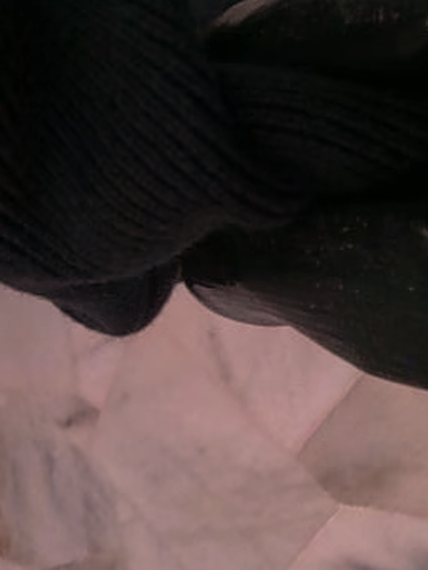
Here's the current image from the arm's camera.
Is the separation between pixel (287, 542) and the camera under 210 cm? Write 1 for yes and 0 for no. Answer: 1
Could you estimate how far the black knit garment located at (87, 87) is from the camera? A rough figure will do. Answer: 6 cm, roughly.
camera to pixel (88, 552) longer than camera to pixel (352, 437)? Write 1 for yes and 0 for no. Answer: 1
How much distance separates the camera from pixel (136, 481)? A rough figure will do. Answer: Approximately 110 cm.
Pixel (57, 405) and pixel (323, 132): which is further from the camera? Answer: Pixel (57, 405), by depth.
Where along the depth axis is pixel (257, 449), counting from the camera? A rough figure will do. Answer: That's 97 cm.
